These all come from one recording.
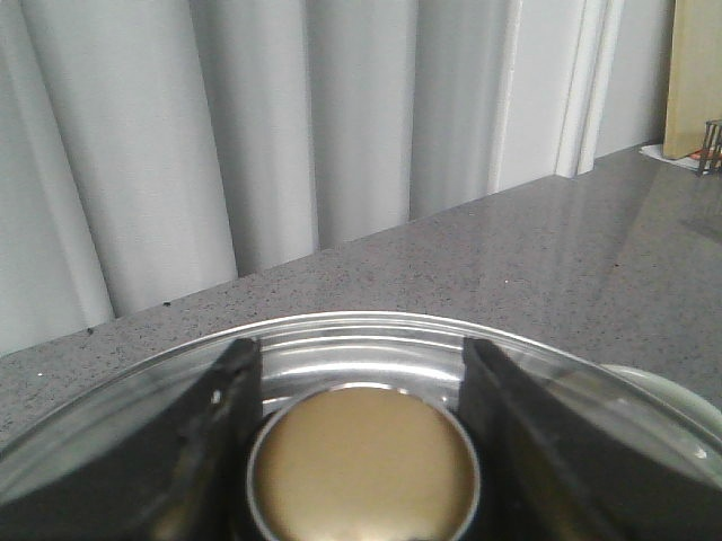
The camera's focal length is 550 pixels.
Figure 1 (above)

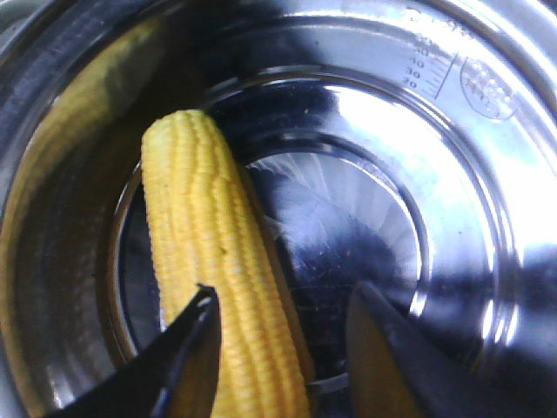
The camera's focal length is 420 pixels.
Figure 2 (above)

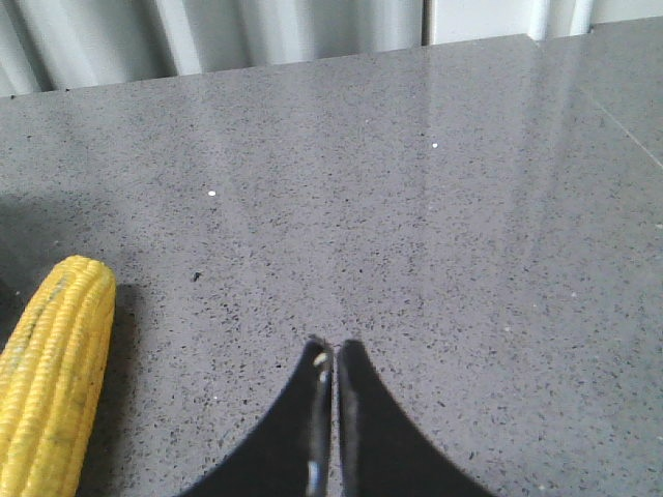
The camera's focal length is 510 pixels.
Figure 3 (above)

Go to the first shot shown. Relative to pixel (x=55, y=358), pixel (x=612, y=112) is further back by 0.395 m.
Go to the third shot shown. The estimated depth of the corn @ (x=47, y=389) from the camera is 0.230 m.
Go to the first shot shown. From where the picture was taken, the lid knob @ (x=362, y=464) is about 0.087 m away.
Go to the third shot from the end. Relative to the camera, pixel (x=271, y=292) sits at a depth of 0.498 m.
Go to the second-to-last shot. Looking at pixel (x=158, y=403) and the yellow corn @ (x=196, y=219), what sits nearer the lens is pixel (x=158, y=403).
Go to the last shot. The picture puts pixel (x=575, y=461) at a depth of 0.231 m.
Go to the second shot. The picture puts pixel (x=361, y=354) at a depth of 0.096 m.
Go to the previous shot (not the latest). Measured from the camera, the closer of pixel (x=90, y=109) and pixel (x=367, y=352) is pixel (x=367, y=352).
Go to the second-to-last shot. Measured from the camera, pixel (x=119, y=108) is 0.190 m away.
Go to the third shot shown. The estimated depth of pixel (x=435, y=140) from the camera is 0.444 m.
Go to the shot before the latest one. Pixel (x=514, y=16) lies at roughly 0.139 m from the camera.
